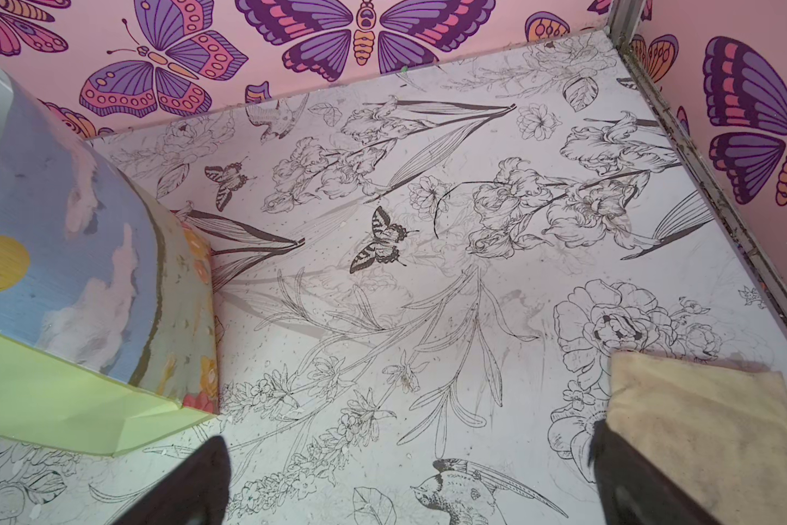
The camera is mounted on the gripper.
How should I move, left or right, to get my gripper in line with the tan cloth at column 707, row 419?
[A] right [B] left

A

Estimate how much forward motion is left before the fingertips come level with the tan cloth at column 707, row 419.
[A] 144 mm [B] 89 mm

A

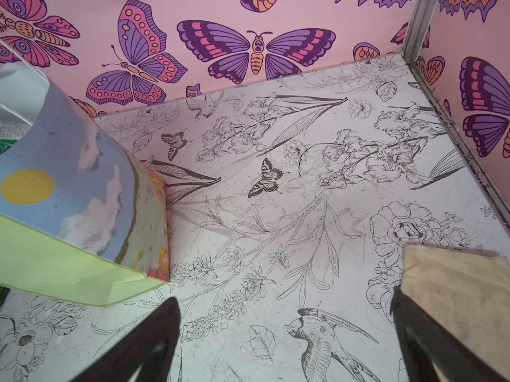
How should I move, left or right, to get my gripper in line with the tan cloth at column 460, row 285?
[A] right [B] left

A

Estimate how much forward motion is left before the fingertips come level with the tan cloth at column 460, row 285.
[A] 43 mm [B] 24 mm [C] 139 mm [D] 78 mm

C

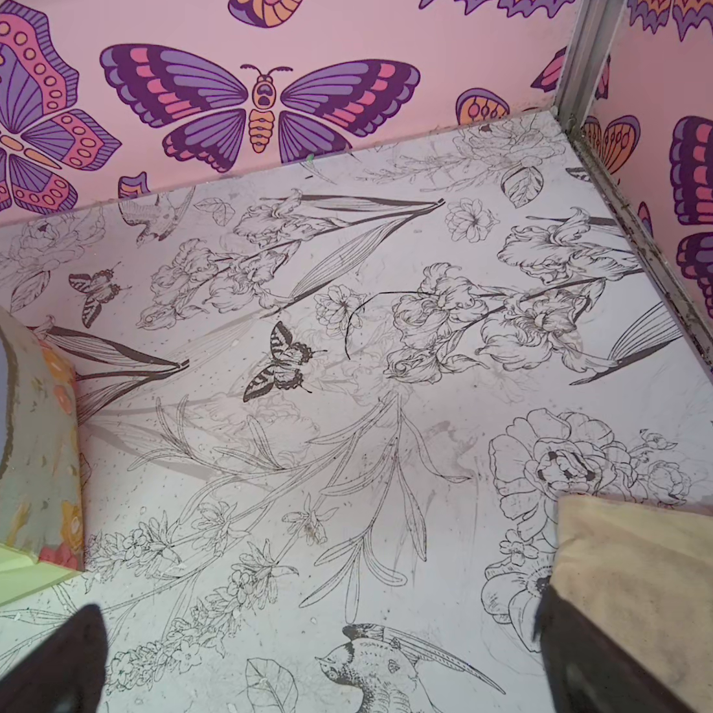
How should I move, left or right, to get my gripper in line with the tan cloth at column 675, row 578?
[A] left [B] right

B

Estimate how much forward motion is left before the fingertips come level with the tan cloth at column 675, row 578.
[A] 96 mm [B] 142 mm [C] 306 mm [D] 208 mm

B

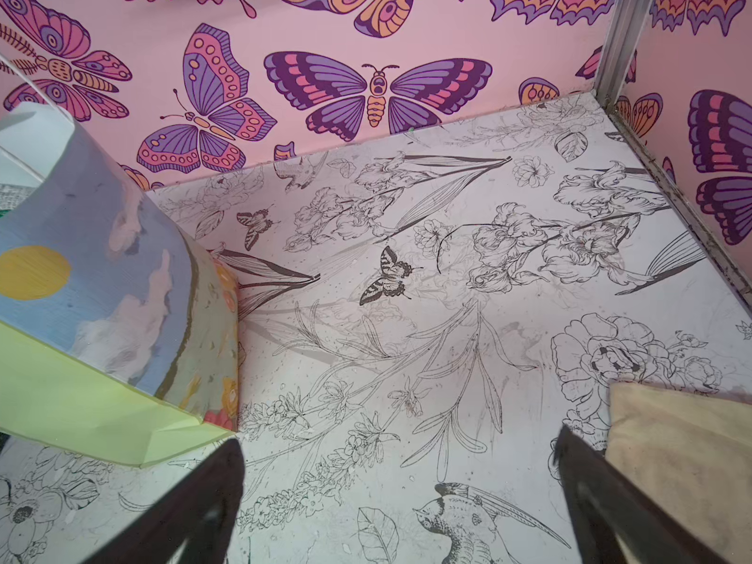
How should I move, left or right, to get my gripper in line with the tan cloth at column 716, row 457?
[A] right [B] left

A

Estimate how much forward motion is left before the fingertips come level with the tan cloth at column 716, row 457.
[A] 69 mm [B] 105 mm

B

